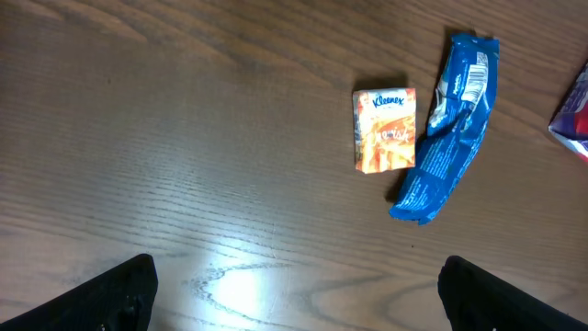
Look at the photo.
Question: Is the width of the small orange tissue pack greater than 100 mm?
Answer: No

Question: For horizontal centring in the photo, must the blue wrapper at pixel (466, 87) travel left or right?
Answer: Left

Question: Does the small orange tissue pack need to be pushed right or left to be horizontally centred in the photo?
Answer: Left

